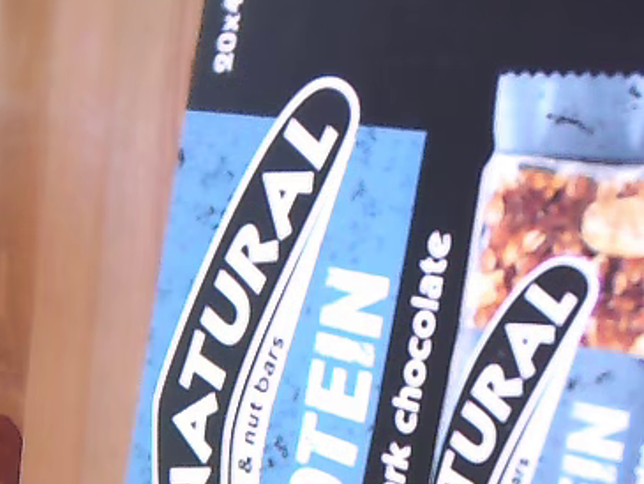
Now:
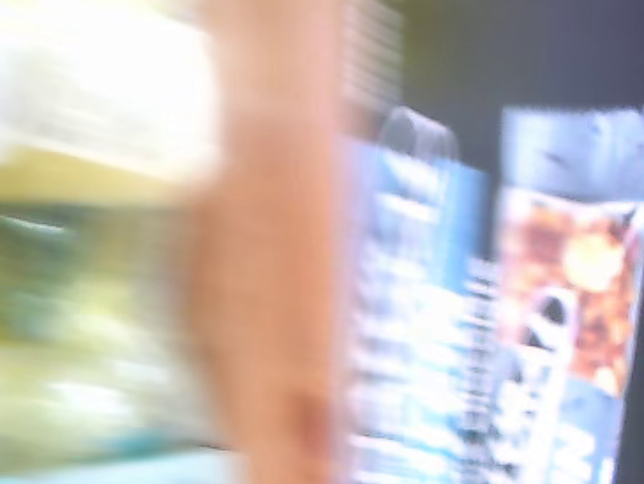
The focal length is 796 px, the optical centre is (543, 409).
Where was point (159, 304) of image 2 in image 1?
out of view
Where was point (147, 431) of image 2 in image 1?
out of view
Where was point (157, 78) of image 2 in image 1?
out of view
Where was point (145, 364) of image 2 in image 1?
out of view
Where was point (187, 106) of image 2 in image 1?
out of view
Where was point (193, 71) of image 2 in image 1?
out of view
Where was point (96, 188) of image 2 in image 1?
out of view
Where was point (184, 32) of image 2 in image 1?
out of view
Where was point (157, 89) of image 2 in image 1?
out of view
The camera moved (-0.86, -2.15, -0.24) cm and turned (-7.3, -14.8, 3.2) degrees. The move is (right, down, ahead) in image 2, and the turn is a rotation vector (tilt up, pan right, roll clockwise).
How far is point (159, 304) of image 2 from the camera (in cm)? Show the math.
Same point in image 1: out of view, so can't triangulate
Estimated depth ≈ 49.7 cm
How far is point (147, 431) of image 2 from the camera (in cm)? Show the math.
Same point in image 1: out of view, so can't triangulate
Estimated depth ≈ 50.1 cm
